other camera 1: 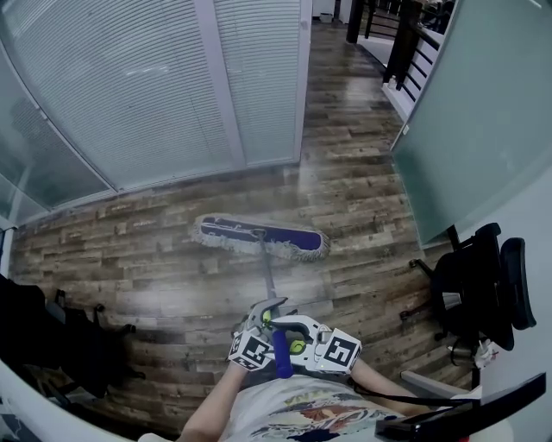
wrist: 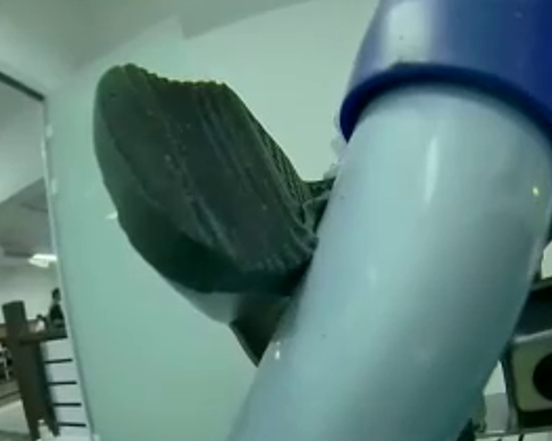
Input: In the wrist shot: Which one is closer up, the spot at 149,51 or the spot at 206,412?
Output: spot at 206,412
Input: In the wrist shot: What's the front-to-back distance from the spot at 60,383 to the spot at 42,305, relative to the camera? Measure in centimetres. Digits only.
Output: 158
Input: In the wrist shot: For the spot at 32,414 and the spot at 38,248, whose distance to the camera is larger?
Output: spot at 38,248
